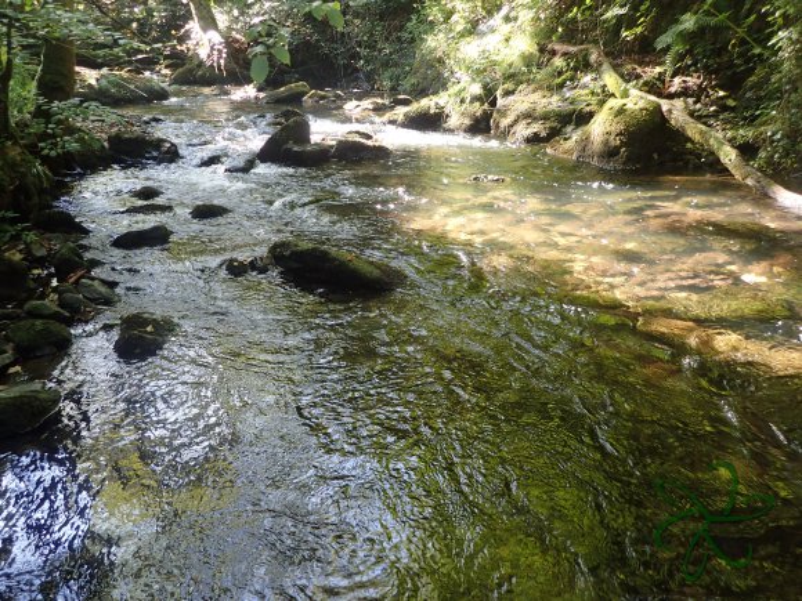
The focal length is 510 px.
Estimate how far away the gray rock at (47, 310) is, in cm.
405.5
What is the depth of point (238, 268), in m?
5.16
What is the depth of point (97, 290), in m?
4.54
